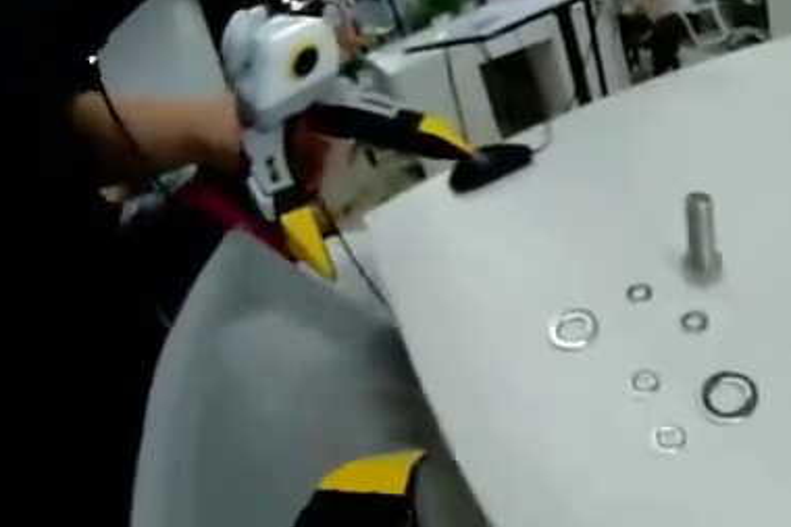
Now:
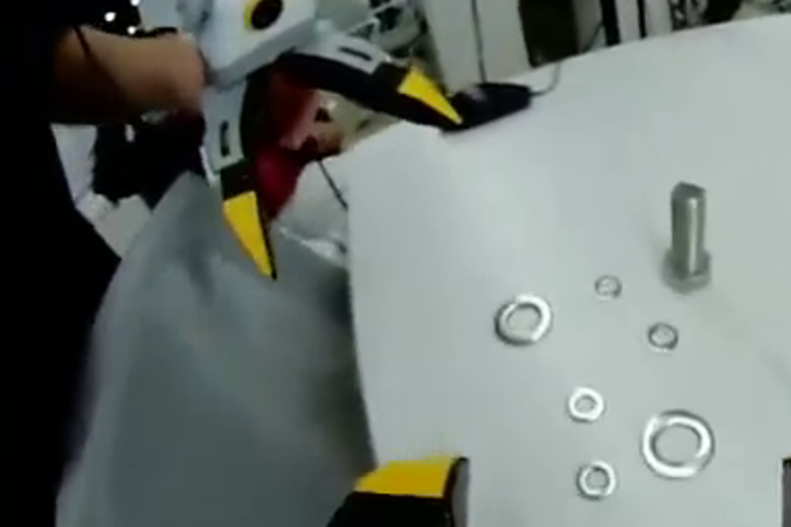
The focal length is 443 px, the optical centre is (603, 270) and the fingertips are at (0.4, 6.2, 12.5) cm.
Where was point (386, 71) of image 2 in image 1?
[405, 116]
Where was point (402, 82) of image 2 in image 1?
[421, 124]
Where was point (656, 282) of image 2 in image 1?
[680, 281]
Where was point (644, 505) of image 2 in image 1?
[710, 451]
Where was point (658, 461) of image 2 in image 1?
[715, 414]
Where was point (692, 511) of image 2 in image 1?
[751, 447]
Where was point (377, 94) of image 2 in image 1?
[399, 137]
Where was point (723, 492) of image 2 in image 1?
[770, 430]
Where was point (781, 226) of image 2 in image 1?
[773, 222]
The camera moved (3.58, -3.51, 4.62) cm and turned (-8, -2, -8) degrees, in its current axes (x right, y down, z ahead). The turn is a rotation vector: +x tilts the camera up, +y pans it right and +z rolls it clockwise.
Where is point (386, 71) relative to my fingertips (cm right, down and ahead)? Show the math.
Match in image 1: (405, 116)
Lens distortion: too large to triangulate
Depth ≈ 23.4 cm
Right of the camera ≈ -13.7 cm
Down from the camera ≈ -12.5 cm
From the fingertips = (right, down, depth) − fingertips = (-13.7, -12.5, 23.4) − (0.4, 6.2, 12.5) = (-14.1, -18.7, 10.9) cm
Would closing now pinch that exact spot? no
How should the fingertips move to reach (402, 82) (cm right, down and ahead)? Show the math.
Match in image 1: (421, 124)
Lens distortion: too large to triangulate
Depth ≈ 23.7 cm
Right of the camera ≈ -12.5 cm
Down from the camera ≈ -11.7 cm
From the fingertips = (right, down, depth) − fingertips = (-12.5, -11.7, 23.7) − (0.4, 6.2, 12.5) = (-12.9, -17.9, 11.2) cm
Would closing now pinch that exact spot? no
